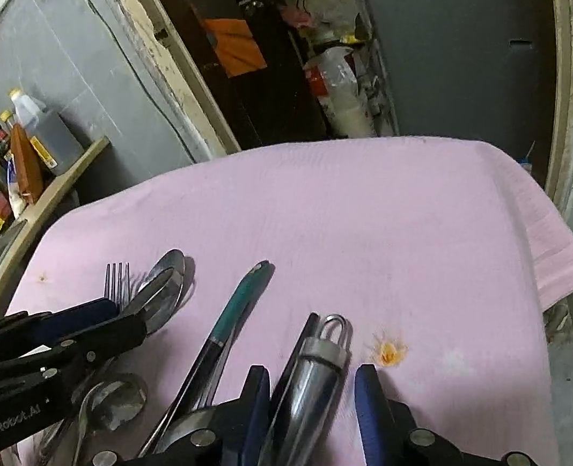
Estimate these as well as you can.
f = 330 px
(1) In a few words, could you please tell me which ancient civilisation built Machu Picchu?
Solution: The Inca civilisation
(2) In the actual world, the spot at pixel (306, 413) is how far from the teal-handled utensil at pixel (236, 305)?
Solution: 6.3 cm
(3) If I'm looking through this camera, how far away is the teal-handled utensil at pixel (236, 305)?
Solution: 14.8 cm
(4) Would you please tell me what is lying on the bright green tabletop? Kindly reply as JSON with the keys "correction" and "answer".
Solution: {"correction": "The tabletop is pink, not bright green.", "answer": "Several utensils are lying on it."}
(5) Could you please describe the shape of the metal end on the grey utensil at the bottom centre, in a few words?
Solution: A rounded loop
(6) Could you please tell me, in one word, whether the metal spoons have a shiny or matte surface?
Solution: Shiny
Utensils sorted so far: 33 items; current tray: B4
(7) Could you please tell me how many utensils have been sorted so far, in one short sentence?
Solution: So far, 33 items have been sorted.
